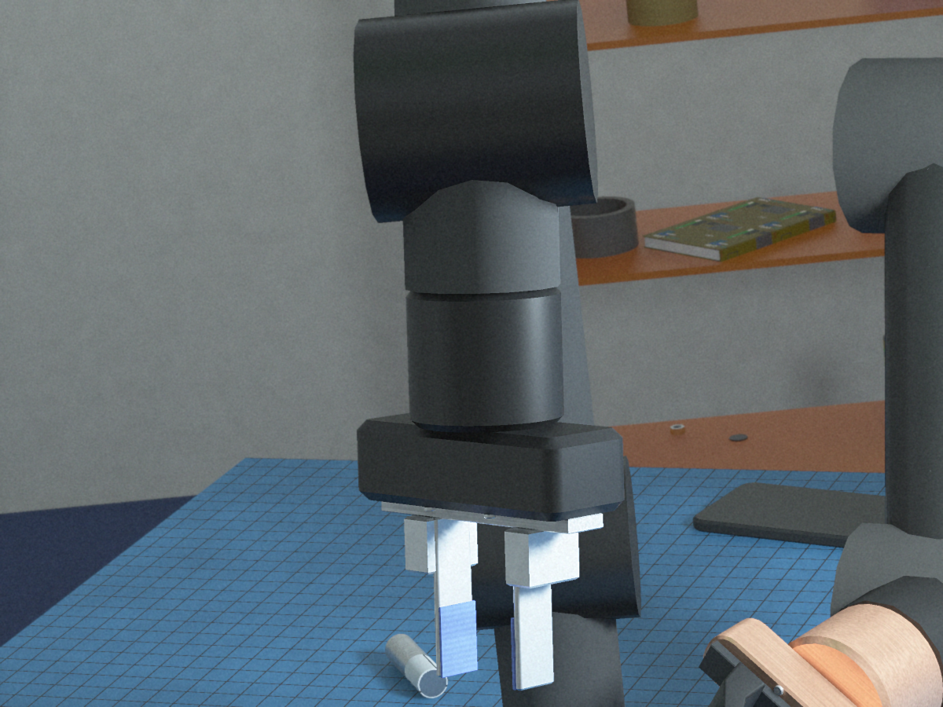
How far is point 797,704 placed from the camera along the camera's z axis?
1714 millimetres

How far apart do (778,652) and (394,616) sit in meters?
0.517

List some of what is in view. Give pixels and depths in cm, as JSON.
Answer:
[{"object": "battery", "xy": [415, 665], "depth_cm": 208.2}]

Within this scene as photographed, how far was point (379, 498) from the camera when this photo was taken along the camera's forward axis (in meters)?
1.455

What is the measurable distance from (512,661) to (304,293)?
3673mm

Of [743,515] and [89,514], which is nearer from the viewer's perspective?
[743,515]

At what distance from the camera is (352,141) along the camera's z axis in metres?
5.016

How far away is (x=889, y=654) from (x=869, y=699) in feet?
0.081

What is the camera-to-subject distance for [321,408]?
5131mm

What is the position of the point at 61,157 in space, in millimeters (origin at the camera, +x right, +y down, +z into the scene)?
(-576, -276, 5034)

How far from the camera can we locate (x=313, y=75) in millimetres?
4990

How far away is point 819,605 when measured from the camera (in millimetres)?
2150

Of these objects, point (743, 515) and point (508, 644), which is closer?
point (508, 644)

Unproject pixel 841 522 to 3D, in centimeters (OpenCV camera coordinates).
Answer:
(23.4, 10.6, 226.1)

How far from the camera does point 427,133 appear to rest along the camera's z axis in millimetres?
1385

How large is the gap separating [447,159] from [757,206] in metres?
2.830

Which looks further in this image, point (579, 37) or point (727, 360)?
point (727, 360)

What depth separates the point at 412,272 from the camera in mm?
1415
